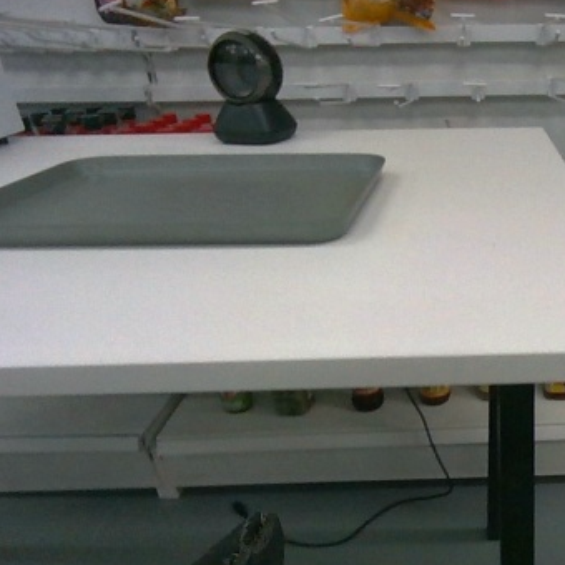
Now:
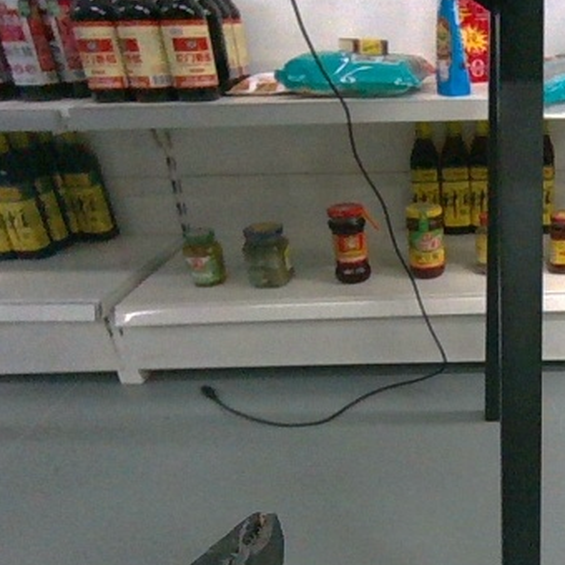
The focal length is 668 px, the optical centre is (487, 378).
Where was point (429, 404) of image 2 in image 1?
[437, 521]
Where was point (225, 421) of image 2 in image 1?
hidden
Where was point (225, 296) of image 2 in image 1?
[253, 423]
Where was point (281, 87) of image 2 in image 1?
hidden
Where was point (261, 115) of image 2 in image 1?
hidden
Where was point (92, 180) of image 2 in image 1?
hidden
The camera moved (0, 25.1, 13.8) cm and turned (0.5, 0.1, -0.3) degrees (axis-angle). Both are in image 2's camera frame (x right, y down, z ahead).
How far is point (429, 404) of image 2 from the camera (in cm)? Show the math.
Match in image 1: (437, 521)
Lens distortion: small
Corrected for the turn = (437, 521) rotated by (-0.5, -0.1, 0.3) degrees = (435, 527)
Parallax in y = 527 − 404 = 123 px
Pixels from centre = 527 − 378 = 149 px
Depth = (focal length × move down − pixels from centre × move ahead) / parallax = (668 × 25.1 − 149 × 13.8) / 123 = (16766.8 − 2056.2) / 123 = 14710.6 / 123 = 119.6 cm
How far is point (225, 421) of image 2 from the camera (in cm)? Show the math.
Match in image 1: hidden, so can't triangulate
Depth ≈ 114.3 cm
